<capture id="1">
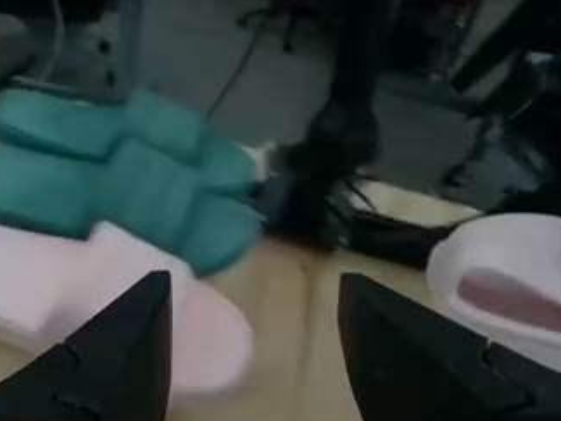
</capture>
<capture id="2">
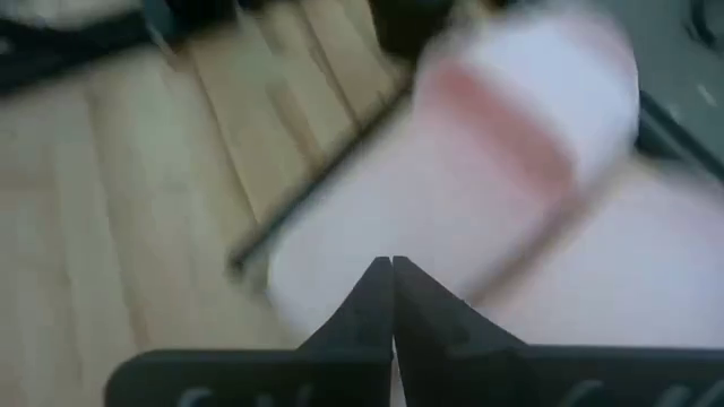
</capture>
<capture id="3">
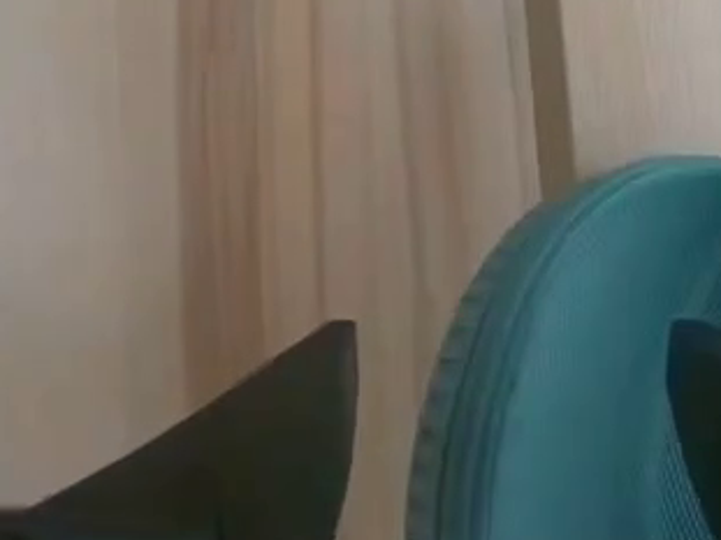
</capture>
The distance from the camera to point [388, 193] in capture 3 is 0.29m.
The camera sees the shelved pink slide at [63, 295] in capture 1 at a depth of 0.32m.
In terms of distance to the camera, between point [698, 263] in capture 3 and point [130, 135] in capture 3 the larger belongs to point [130, 135] in capture 3.
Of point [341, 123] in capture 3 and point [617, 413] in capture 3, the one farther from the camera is point [341, 123] in capture 3.
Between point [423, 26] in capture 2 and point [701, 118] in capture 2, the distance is 0.34m.
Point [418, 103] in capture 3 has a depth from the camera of 0.30m.
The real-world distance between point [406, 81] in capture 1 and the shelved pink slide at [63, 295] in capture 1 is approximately 2.50m.
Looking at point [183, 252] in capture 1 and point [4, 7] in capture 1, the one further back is point [4, 7] in capture 1.
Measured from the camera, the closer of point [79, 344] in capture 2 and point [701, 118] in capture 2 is point [79, 344] in capture 2.
